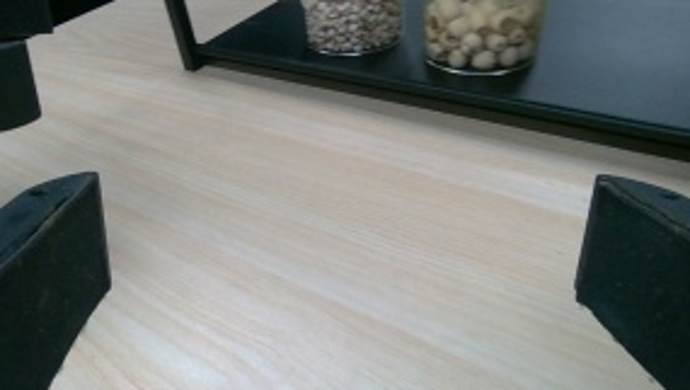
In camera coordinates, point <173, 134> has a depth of 31.7cm.
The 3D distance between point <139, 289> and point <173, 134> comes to 12.7cm.
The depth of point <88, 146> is 31.2cm.
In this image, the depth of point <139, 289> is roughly 21.9cm.
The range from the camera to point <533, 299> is 20.4cm.
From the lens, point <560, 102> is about 29.5cm away.
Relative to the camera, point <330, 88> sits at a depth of 34.8cm.
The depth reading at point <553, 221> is 23.6cm.
